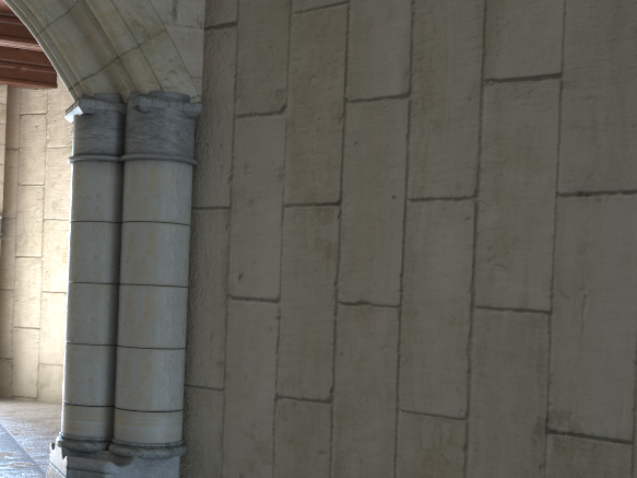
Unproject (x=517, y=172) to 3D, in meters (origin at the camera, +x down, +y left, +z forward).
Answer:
(-0.19, -0.59, 2.96)

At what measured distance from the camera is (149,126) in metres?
3.55

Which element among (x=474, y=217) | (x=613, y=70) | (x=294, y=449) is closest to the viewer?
(x=613, y=70)

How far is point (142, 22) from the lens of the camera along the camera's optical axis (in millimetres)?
3573

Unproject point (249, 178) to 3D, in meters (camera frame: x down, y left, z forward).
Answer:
(-0.22, 0.25, 3.57)

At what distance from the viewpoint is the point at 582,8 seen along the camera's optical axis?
2.89 m

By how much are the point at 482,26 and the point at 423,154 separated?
0.42 meters

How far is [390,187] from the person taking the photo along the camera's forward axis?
3212 millimetres

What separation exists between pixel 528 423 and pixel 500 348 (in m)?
0.24

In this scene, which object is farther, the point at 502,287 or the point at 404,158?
the point at 404,158

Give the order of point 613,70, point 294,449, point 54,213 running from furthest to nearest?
point 54,213
point 294,449
point 613,70

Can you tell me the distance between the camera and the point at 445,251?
3.07 meters

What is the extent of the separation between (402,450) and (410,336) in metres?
0.37

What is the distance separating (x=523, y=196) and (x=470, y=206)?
0.57 feet

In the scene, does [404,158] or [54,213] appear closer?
[404,158]

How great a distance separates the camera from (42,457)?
18.9 ft

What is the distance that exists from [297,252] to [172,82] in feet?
2.63

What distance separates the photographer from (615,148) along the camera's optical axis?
279cm

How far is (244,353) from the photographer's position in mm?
3524

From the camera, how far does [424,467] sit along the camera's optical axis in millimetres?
3048

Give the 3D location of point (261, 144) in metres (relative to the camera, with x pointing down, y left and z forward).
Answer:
(-0.34, 0.21, 3.55)

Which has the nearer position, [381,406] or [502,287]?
[502,287]

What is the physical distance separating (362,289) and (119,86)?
1219 mm
